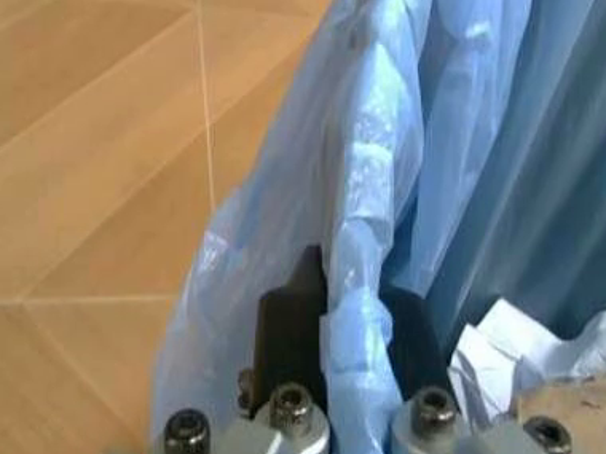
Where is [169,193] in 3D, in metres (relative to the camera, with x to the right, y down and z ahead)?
(-0.162, -0.030, 0.629)

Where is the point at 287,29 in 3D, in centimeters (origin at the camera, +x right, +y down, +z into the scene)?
(-2.5, -23.5, 84.5)

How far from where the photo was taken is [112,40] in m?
0.742

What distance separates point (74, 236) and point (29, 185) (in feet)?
0.252

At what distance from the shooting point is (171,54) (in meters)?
0.755

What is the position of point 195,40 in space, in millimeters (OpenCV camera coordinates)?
(-160, -206, 782)

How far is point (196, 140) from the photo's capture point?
682 millimetres

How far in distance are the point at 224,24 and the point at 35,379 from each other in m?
0.495

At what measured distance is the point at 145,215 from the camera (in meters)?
0.606

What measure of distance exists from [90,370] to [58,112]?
0.924 ft

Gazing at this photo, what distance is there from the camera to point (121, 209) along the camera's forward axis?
0.603 metres

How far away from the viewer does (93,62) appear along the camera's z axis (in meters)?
0.712

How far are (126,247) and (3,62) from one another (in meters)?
0.279

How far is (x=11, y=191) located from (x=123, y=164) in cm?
12.6

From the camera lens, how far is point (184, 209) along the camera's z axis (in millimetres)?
623

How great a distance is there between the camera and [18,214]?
56.9 centimetres

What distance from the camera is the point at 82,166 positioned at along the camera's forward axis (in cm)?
62.2
